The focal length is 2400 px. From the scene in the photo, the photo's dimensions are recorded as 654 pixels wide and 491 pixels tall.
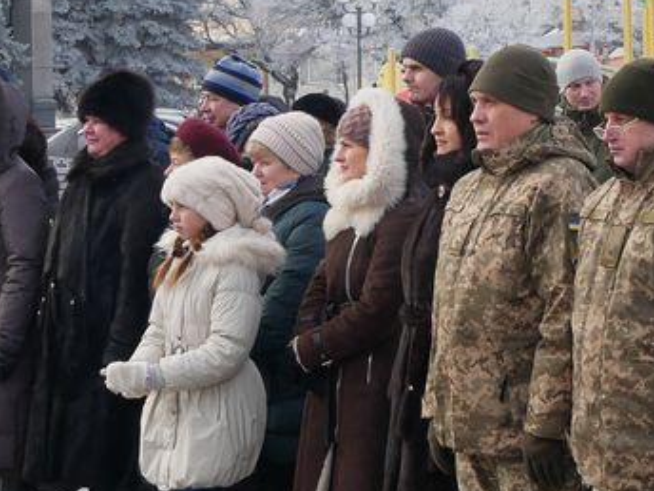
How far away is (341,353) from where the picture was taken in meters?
7.75

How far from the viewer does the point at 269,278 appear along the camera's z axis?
28.5ft

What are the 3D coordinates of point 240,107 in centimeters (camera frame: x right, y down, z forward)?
(-39, -62, 1083)

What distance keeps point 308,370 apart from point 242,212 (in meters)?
0.73

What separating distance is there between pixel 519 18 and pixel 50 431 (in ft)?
168

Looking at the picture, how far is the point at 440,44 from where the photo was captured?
8.54 meters

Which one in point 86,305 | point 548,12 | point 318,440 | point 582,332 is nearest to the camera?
point 582,332

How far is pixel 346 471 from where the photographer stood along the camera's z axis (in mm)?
7753

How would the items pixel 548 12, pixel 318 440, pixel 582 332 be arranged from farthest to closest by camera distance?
pixel 548 12 → pixel 318 440 → pixel 582 332

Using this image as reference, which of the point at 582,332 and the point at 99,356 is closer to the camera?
the point at 582,332

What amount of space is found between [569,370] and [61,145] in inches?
932

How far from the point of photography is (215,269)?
826 cm

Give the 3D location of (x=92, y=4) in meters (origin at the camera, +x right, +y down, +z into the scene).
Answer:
(-5.36, -5.49, 54.78)

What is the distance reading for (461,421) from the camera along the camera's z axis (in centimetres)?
694

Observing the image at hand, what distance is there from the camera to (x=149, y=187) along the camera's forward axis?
9.54 metres

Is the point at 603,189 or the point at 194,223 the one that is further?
the point at 194,223

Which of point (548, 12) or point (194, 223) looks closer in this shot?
point (194, 223)

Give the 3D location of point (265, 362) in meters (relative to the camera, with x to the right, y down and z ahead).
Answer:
(-0.22, 0.42, 8.62)

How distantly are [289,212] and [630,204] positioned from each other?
7.85 ft

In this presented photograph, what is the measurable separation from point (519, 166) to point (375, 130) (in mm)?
931

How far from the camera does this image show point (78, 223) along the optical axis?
31.3 feet

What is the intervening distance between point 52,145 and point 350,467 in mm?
22895

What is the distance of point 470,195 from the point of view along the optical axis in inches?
279
